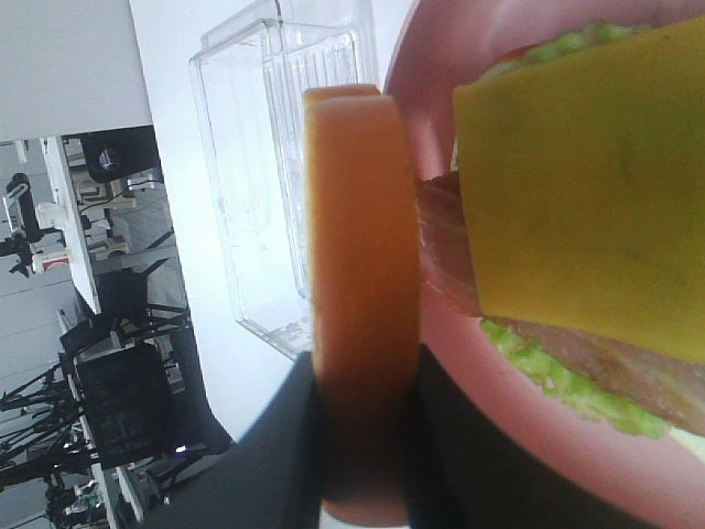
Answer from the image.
Is point (562, 302) more distant from the camera than 80 millimetres?

Yep.

From where this photo was taken, how far away is point (527, 90)?

About 165 millimetres.

checking depth order, point (108, 312) or point (300, 88) nearer the camera?

Point (300, 88).

Point (186, 382) closer than point (560, 267)?

Nope.

Could you estimate how far point (10, 241) is from the camera?

About 2321 millimetres.

